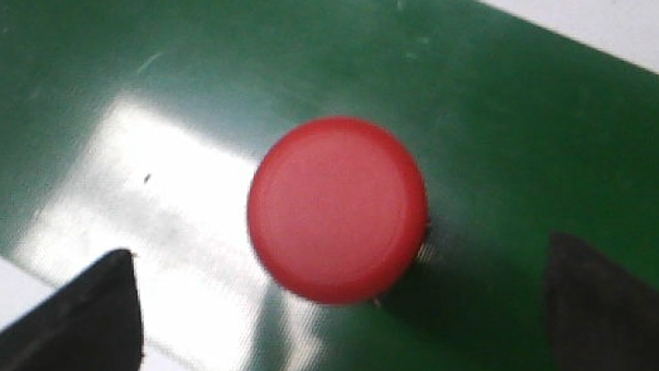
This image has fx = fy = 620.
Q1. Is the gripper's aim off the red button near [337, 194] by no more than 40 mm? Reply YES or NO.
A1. YES

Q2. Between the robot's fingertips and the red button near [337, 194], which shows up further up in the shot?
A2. the red button near [337, 194]

